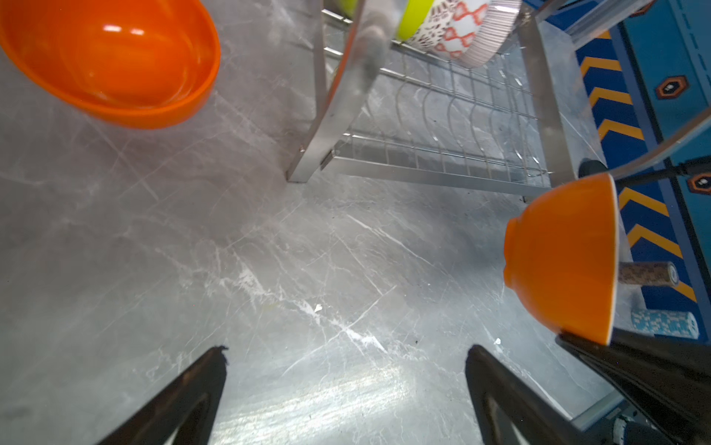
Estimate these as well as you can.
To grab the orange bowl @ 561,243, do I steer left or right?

right

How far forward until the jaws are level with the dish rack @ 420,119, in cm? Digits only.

29.7

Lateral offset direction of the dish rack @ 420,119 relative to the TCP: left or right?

right

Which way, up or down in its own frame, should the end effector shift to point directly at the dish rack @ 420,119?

up

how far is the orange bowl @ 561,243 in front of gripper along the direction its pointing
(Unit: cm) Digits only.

6.8

